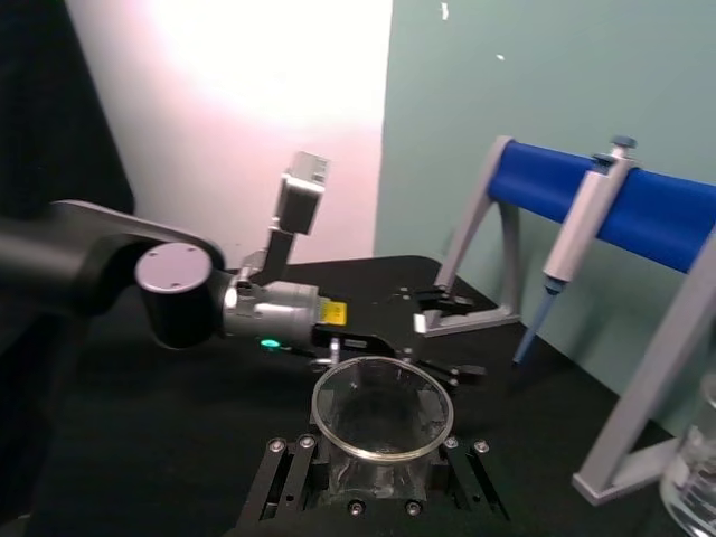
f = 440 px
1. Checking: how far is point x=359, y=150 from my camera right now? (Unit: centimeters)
106.1 cm
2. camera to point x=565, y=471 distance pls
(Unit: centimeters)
40.8 cm
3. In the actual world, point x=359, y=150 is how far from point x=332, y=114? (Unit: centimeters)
10.8 cm
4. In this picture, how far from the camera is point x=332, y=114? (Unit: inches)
39.5 in
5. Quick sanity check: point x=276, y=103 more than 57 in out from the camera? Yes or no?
no
